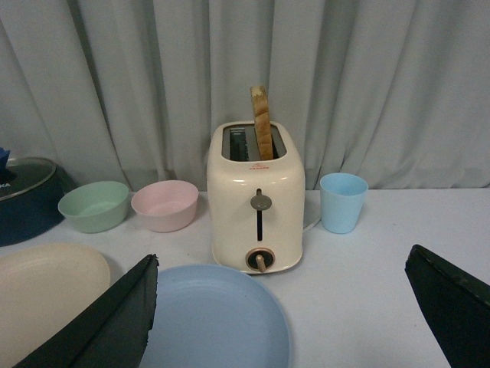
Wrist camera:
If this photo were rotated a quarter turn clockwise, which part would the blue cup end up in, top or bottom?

bottom

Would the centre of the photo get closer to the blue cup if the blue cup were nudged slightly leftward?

yes

